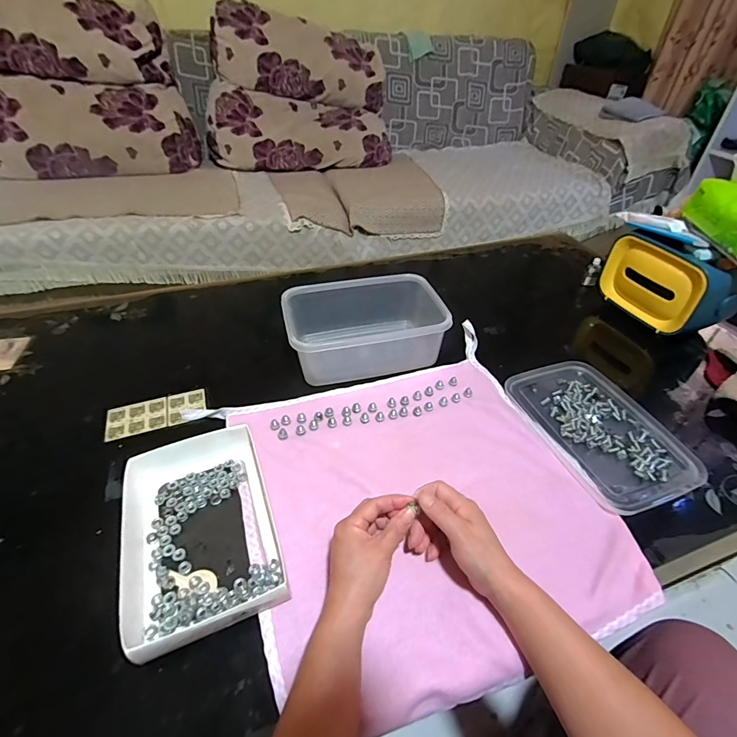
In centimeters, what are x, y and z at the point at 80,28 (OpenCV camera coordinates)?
(-84.8, -100.3, 124.3)

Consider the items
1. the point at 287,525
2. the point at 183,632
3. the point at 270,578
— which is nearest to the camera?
the point at 183,632

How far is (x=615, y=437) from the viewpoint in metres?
0.518

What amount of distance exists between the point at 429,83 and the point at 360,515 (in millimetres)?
2082

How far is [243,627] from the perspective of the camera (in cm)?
36.3

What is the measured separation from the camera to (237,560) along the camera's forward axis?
16.24 inches

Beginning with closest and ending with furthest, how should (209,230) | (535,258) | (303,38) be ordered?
(535,258) → (209,230) → (303,38)

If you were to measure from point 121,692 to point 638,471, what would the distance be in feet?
1.888

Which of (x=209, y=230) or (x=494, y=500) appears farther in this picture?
(x=209, y=230)

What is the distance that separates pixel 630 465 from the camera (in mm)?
491

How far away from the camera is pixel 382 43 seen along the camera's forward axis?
171.0 cm

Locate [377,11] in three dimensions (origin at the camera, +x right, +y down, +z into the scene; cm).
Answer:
(4.5, -160.3, 183.8)

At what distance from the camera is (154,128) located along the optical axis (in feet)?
4.540

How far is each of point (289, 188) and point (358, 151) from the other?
0.359 metres

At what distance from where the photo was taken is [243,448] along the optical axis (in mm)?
502

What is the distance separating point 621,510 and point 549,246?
0.723 meters

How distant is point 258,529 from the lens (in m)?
0.436

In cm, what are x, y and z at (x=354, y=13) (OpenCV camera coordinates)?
(-5.7, -156.6, 180.8)

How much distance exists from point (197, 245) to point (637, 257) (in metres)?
1.094

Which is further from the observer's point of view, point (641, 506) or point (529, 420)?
point (529, 420)

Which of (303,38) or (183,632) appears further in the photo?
(303,38)

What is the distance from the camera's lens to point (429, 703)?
328 millimetres

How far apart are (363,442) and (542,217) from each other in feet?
4.685
